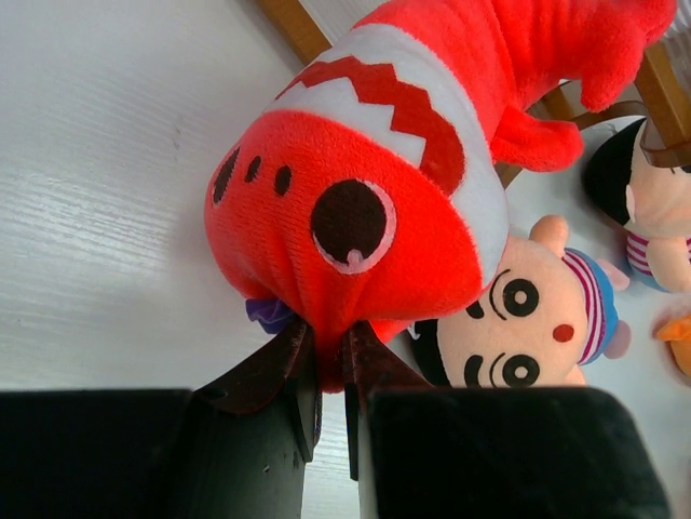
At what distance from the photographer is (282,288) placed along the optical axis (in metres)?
0.116

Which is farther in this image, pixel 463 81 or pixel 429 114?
pixel 463 81

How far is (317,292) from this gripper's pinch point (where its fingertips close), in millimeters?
36

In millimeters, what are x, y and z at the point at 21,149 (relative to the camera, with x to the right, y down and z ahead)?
(-158, -56, 201)

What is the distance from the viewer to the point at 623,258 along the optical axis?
430 mm

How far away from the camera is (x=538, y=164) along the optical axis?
169 mm

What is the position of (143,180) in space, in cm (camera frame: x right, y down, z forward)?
(-11.1, -4.6, 22.6)

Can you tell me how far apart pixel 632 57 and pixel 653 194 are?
0.785 ft

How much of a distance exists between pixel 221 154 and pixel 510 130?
0.160 m

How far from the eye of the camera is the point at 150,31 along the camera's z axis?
0.230 metres

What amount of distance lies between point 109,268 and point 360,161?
16.9cm

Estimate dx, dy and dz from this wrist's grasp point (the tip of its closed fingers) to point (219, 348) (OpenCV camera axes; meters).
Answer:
(-0.068, 0.032, 0.093)

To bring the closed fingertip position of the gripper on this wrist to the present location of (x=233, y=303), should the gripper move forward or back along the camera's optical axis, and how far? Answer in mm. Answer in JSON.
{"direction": "forward", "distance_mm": 97}

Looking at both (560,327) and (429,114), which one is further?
(560,327)

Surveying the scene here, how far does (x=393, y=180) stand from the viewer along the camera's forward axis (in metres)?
0.111

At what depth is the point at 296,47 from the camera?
24.9 centimetres

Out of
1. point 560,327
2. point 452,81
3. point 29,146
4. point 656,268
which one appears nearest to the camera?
point 452,81

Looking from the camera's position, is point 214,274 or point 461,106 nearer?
point 461,106

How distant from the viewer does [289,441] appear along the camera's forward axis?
6.7 centimetres

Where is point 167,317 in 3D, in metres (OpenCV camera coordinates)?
(-0.099, 0.028, 0.230)

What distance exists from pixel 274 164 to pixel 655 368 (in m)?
0.510

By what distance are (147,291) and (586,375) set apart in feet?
1.271

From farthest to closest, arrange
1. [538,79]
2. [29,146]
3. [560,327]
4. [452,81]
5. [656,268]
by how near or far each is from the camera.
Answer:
[656,268], [560,327], [29,146], [538,79], [452,81]

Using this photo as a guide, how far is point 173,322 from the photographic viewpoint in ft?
0.758

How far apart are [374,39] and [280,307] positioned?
92 mm

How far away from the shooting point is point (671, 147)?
19.2 centimetres

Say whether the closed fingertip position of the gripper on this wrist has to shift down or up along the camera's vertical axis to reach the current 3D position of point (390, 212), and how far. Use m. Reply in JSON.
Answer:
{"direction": "up", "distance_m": 0.030}
